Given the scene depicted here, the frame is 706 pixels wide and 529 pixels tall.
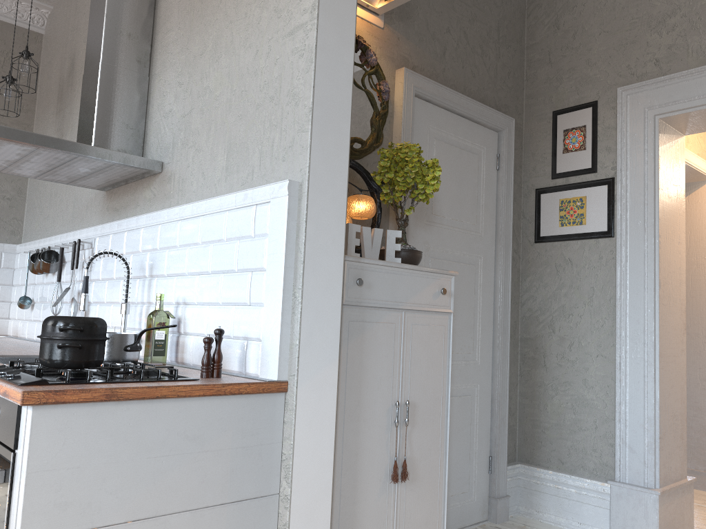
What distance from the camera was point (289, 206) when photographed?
202 cm

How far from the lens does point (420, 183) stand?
262 cm

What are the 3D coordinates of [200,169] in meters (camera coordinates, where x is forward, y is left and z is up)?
(2.57, 0.75, 0.40)

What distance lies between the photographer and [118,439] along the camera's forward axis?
5.29 ft

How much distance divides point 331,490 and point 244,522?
12.2 inches

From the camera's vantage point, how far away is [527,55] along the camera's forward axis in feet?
12.5

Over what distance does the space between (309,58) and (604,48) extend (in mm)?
2103

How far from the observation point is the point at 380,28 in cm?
295

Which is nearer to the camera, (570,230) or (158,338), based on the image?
(158,338)

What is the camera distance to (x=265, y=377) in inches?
79.0

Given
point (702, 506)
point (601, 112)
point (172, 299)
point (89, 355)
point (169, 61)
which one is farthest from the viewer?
point (702, 506)

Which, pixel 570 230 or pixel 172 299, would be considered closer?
pixel 172 299

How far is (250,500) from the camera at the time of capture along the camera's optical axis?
188 centimetres

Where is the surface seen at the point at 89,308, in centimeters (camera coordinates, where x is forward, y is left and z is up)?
(323, 153, -23)

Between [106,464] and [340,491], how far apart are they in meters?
0.83

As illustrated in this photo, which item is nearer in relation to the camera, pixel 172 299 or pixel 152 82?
pixel 172 299

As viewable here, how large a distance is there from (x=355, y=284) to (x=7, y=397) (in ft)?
3.64

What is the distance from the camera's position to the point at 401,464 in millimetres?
2333

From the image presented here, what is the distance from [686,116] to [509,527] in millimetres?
2354

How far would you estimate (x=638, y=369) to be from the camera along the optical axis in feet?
10.2

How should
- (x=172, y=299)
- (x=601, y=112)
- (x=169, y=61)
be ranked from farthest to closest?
(x=601, y=112) > (x=169, y=61) > (x=172, y=299)

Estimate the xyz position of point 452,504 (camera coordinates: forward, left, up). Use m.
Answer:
(3.14, -0.38, -1.24)

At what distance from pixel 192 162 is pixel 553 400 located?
7.60 feet
